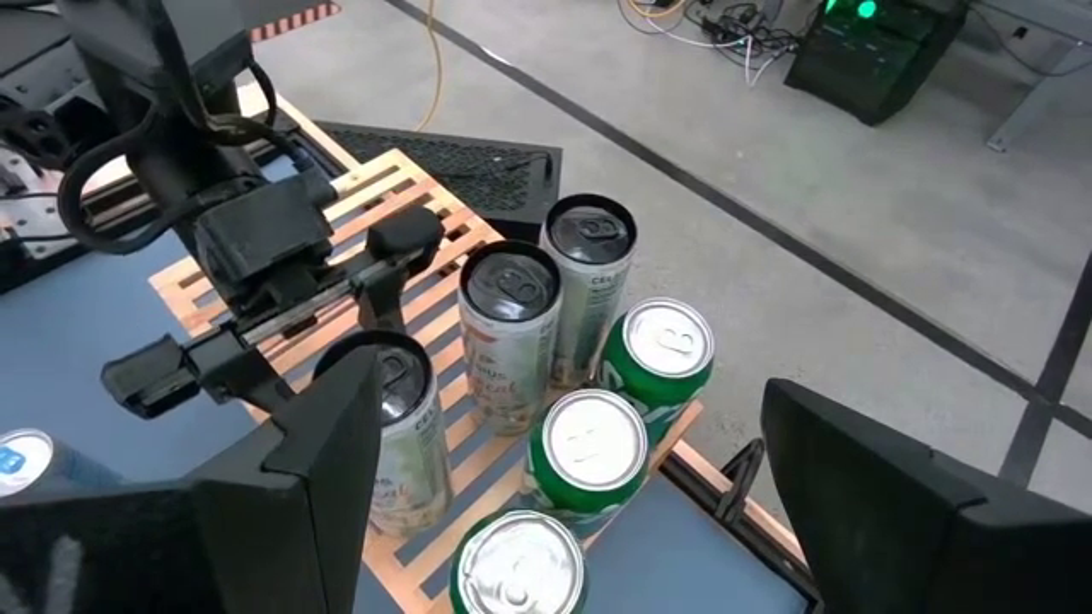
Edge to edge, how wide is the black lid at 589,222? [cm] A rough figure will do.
5 centimeters

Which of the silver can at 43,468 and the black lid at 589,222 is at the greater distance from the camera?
the silver can

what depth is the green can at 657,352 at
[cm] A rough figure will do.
32 centimeters

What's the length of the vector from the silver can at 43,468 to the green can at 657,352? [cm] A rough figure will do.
45 centimeters

